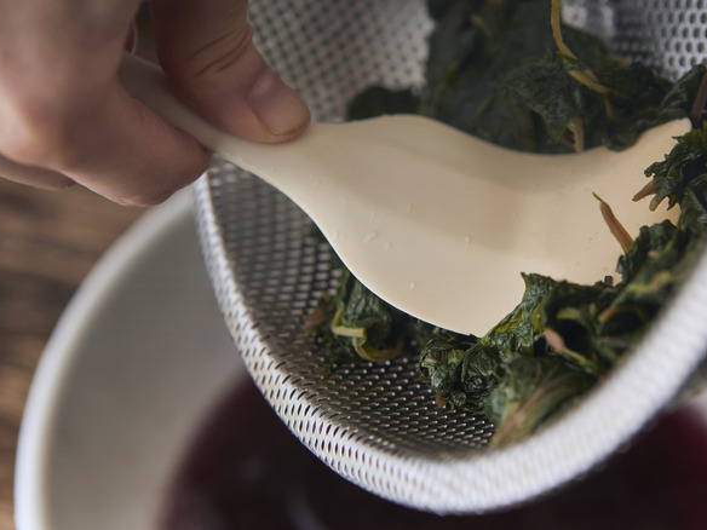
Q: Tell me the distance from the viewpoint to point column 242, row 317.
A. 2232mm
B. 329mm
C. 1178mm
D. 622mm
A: B
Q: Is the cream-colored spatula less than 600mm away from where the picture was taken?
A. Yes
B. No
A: A
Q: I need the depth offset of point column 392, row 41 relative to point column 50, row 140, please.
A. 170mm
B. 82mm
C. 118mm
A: A
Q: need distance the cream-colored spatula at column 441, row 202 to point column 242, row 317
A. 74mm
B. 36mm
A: A
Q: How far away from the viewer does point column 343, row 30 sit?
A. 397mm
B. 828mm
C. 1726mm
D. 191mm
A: A
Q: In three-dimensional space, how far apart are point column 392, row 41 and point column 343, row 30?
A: 20mm
